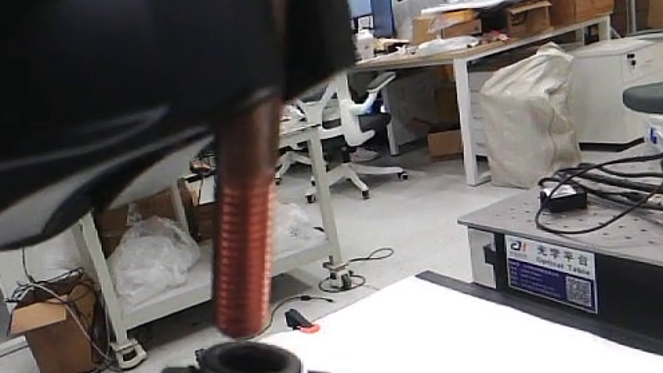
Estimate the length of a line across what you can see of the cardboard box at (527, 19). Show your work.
Actual size ≈ 27.8 cm
Endpoints: (507, 23), (549, 16)
Apparent size = √((549 − 507)² + (23 − 16)²) = 43 px
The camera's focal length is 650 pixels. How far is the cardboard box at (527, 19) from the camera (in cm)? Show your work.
Distance = focal length × actual size ÷ apparent size = 650 × 27.8 ÷ 43 = 420.2 cm
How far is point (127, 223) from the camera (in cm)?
298.9
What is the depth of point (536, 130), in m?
3.524
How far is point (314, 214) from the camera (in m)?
3.269
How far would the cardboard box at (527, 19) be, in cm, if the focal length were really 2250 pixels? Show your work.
Distance = focal length × actual size ÷ apparent size = 2250 × 27.8 ÷ 43 = 1454.7 cm
